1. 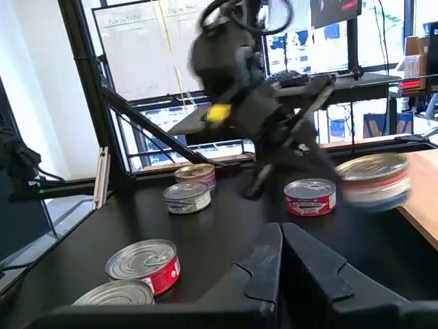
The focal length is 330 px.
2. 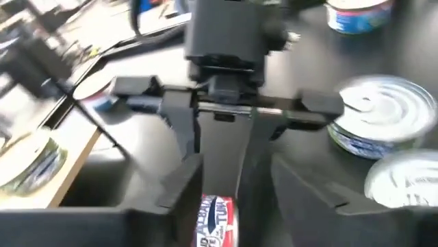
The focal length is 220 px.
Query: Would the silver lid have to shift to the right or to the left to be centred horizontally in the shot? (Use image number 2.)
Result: Left
